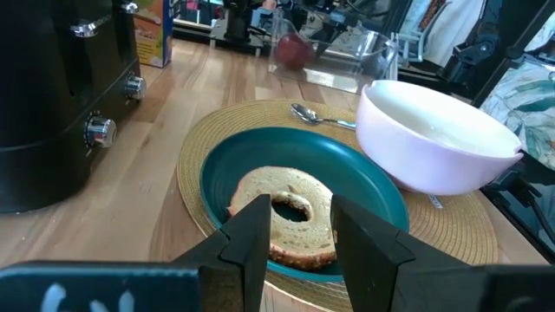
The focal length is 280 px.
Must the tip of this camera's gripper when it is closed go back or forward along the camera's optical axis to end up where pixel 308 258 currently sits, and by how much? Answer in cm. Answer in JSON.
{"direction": "forward", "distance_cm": 9.9}

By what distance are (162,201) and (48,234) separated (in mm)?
85

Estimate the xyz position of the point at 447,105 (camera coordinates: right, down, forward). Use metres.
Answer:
(0.238, -0.075, 0.393)

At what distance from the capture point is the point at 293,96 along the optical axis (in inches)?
20.56

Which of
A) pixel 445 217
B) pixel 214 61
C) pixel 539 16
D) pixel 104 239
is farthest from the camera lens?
pixel 539 16

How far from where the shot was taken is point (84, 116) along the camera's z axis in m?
0.235

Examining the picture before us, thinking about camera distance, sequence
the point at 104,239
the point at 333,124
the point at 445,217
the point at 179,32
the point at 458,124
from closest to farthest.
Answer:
the point at 104,239
the point at 445,217
the point at 458,124
the point at 333,124
the point at 179,32

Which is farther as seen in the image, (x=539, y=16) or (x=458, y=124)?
(x=539, y=16)

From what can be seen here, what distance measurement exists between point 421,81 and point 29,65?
82.2 cm

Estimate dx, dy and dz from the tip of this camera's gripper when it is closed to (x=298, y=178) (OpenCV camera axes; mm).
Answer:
(9, 1, 173)

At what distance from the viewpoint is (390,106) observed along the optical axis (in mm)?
401

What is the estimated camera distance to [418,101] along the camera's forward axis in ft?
1.331

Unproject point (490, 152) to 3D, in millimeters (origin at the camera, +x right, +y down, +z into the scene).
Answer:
(254, -6, 334)

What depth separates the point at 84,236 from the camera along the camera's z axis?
215mm

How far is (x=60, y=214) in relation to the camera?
22.6 cm

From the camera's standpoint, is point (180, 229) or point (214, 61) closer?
point (180, 229)

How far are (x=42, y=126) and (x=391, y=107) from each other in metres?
0.391

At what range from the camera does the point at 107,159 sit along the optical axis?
0.947ft

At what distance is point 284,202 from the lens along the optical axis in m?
0.264

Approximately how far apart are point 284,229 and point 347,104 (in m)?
0.380

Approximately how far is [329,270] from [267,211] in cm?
14.8

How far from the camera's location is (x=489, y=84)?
223.5cm

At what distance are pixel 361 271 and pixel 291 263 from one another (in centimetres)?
13.7

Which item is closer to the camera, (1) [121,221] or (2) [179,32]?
(1) [121,221]

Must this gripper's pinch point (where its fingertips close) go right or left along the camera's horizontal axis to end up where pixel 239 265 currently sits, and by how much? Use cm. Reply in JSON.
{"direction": "left", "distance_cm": 1.8}

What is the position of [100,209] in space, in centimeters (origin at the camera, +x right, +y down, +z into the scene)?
(-15.3, 4.4, 23.8)

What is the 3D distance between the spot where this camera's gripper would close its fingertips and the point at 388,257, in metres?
0.049
